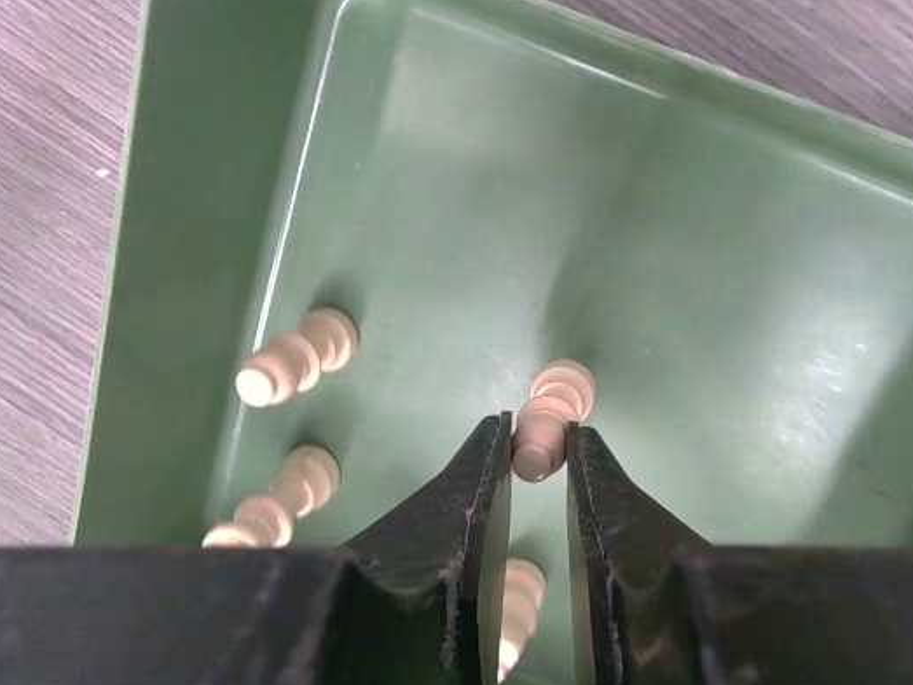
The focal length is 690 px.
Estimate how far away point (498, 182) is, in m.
0.170
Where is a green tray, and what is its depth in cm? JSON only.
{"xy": [837, 327], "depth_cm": 17.0}
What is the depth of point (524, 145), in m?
0.167
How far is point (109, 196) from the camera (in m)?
0.188
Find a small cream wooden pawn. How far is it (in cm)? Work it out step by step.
Position in the image: (287, 367)
Edge pixels: (279, 335), (313, 384)
Size in the image = sqrt((313 - 279)**2 + (384 - 335)**2) = 60 px
True size ~ 1.4 cm
Distance from the camera = focal length * true size / size in the image = 690 * 1.4 / 60 = 16.1 cm
